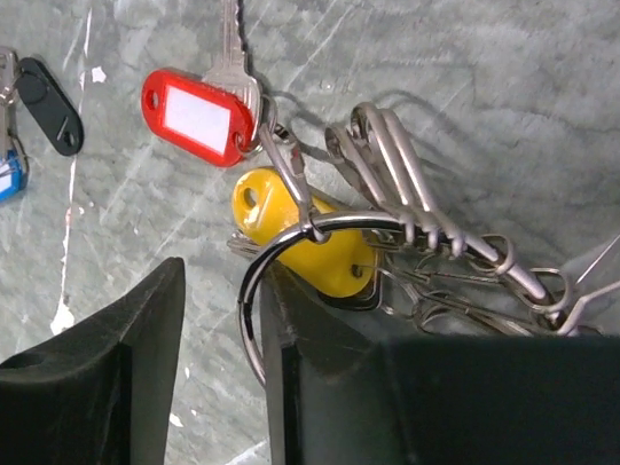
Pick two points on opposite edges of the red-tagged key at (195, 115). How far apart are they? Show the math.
Physical size ≈ 2.2 cm
Edge pixels: (181, 147), (209, 86)
Size in the image = sqrt((209 - 181)^2 + (147 - 86)^2) = 67 px
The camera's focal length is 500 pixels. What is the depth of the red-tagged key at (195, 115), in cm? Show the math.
Distance from the camera = focal length * physical size / size in the image = 500 * 2.2 / 67 = 16.4 cm
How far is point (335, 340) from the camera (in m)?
0.083
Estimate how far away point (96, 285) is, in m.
0.221
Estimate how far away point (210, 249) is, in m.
0.169
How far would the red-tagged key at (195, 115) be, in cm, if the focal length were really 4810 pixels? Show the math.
Distance from the camera = focal length * physical size / size in the image = 4810 * 2.2 / 67 = 157.9 cm
